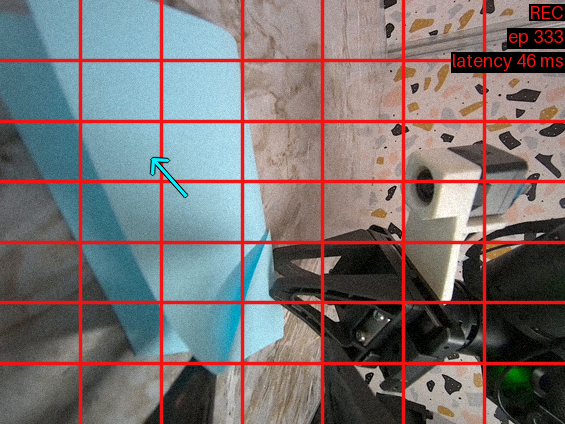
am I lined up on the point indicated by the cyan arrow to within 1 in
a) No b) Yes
a) No
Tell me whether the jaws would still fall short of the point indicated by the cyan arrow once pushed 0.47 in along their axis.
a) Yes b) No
a) Yes
